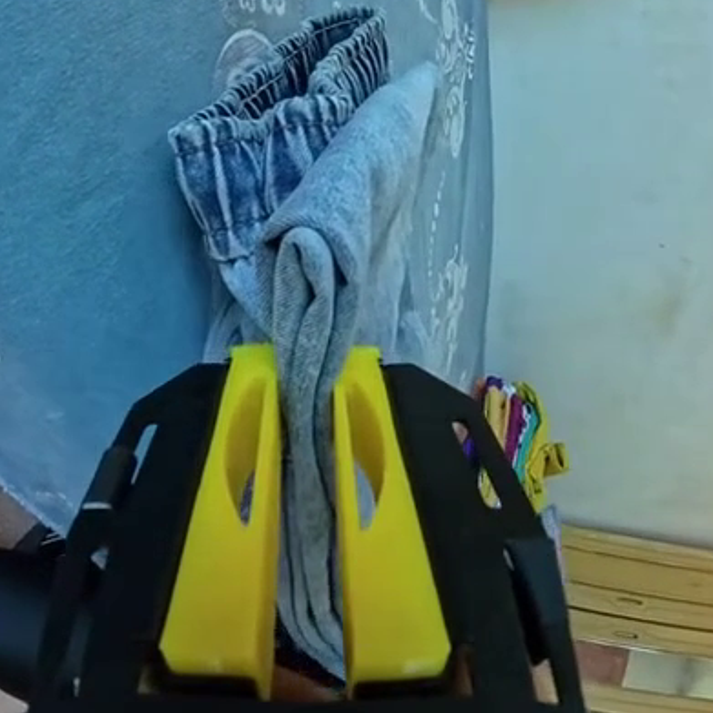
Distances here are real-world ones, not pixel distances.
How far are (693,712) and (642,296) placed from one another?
1.991 meters

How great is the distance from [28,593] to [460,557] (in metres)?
0.540

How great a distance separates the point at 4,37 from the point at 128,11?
0.064 m

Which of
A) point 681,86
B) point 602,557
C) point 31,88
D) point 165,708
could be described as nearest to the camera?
point 165,708

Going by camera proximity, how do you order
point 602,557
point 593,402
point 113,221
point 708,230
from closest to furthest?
point 113,221 → point 708,230 → point 593,402 → point 602,557

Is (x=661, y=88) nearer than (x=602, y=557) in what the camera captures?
Yes

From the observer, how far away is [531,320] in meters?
1.702

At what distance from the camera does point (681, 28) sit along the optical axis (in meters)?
0.931

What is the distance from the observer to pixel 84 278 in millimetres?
200

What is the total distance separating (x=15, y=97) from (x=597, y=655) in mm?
2761

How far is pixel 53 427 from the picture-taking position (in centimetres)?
23.2

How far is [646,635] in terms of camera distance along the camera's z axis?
2012mm

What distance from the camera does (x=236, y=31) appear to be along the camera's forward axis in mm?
254

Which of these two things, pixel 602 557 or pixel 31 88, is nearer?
pixel 31 88

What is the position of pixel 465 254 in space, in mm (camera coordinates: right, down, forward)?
(251, -232, 1145)

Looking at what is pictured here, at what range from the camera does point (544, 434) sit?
1546 mm

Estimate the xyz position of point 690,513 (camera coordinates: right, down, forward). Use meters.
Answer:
(1.588, 0.718, 2.077)

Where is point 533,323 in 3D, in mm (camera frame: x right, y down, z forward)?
(607, -113, 1705)

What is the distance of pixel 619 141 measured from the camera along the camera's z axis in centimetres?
118.6

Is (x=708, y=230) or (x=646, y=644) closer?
(x=708, y=230)

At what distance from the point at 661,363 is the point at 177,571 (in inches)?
74.48

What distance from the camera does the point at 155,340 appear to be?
0.244 m

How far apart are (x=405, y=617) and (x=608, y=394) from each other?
1.978 metres
